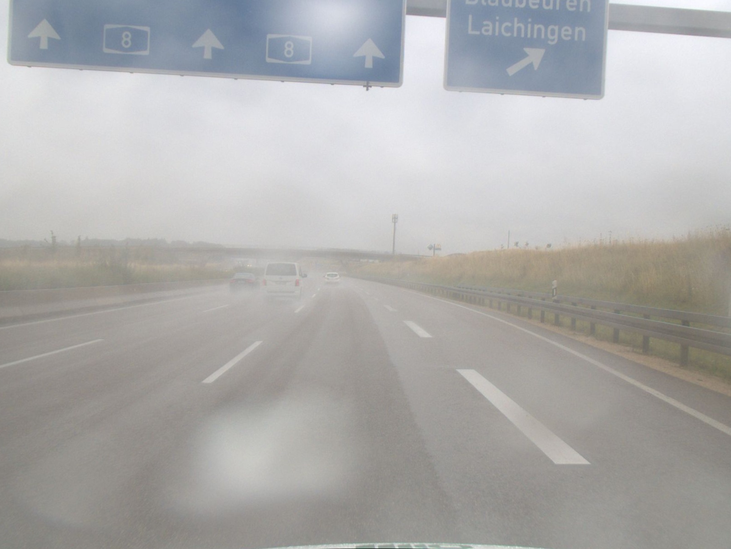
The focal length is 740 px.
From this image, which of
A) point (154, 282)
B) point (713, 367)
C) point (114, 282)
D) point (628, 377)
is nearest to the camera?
point (628, 377)

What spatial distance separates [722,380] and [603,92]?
338 inches

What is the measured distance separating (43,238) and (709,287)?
19.6 meters

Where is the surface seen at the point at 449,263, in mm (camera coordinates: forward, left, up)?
(17866, -2032, 249)

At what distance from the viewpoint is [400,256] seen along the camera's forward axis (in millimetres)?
17865

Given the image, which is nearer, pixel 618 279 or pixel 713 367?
pixel 713 367

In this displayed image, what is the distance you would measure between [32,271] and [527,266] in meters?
17.8

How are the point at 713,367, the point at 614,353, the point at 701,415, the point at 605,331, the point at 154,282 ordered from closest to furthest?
the point at 701,415 < the point at 713,367 < the point at 614,353 < the point at 605,331 < the point at 154,282

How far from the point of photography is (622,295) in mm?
29652

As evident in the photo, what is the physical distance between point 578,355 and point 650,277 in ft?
54.2

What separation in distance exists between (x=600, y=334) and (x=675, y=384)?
9372 millimetres

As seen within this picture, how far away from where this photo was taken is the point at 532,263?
1778cm

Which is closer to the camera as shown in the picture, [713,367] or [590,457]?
[590,457]

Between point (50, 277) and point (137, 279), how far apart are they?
30.5ft

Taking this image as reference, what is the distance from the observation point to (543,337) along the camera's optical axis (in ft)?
57.5

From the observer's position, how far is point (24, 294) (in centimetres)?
2370

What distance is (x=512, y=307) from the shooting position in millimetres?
33751

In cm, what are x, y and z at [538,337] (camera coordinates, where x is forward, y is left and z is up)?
(1771, -416, -145)

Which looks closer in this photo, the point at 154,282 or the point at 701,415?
the point at 701,415

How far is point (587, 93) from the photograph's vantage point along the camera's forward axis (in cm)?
1740

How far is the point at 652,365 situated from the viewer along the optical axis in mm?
12492

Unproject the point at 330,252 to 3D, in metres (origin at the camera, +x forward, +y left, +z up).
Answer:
(17.76, 0.85, 0.50)

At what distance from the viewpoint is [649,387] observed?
32.4 ft
